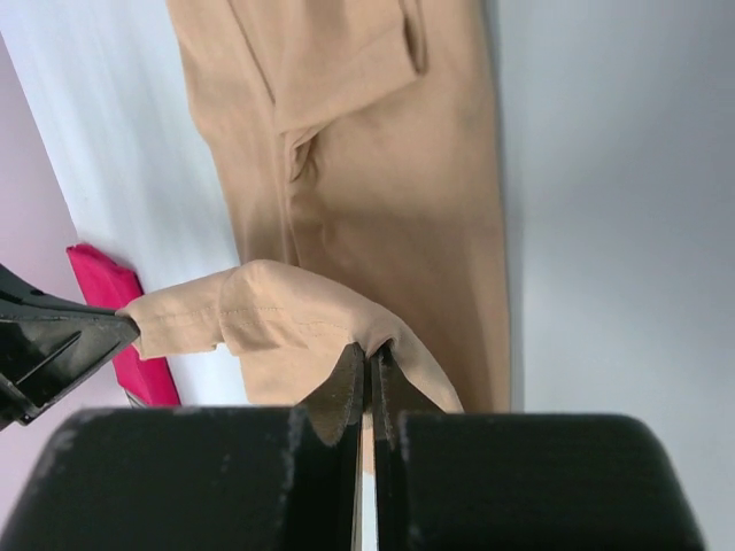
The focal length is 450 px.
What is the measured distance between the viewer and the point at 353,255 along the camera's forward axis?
23.9cm

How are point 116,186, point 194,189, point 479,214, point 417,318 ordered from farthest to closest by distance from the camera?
1. point 116,186
2. point 194,189
3. point 417,318
4. point 479,214

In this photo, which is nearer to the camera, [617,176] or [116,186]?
[617,176]

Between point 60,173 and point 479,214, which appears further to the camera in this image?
point 60,173

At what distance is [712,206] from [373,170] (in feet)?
0.42

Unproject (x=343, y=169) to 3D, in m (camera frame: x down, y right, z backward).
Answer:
(-0.053, -0.014, -0.219)

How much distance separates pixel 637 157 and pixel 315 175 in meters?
0.15

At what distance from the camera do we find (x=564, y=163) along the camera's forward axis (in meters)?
0.15

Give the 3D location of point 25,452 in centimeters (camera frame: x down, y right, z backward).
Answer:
(29.6, -58.9, -75.3)

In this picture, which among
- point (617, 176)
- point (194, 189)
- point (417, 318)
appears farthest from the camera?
point (194, 189)

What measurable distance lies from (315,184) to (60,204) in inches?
25.74

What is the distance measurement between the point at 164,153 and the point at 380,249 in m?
0.23

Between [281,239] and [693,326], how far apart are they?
0.21m

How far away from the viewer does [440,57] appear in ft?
0.52

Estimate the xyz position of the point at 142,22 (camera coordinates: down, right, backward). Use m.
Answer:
(-0.171, -0.153, -0.296)

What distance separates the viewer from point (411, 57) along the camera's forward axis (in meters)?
0.17

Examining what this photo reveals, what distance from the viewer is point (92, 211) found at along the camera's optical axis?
57.9 cm

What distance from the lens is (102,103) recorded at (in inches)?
15.87

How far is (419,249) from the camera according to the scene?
0.21 m

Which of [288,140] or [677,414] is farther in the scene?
[288,140]

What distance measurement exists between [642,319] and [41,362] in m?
0.32

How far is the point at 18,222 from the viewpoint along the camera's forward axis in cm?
66.6

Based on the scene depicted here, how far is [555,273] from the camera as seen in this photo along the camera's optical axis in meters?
0.17
